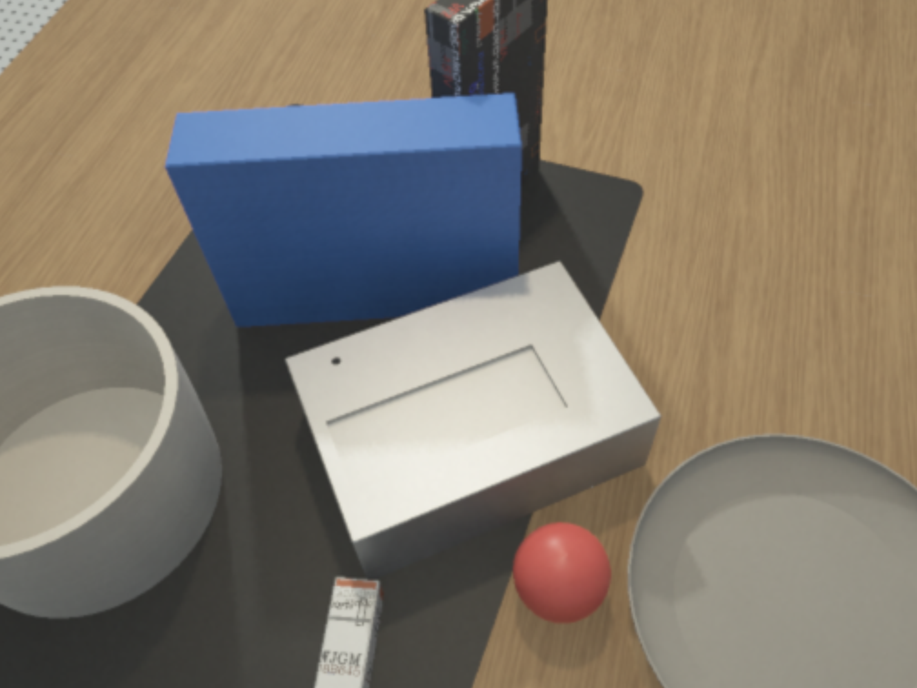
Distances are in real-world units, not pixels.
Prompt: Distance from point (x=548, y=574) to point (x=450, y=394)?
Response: roughly 0.09 meters

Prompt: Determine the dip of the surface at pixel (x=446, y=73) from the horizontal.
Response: roughly 90°

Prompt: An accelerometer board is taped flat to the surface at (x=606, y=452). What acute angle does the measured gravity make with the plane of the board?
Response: roughly 0°

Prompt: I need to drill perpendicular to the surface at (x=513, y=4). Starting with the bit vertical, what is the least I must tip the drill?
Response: roughly 90°

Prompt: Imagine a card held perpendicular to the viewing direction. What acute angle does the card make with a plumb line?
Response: roughly 55°

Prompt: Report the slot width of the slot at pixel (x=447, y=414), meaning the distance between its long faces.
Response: roughly 0.04 meters

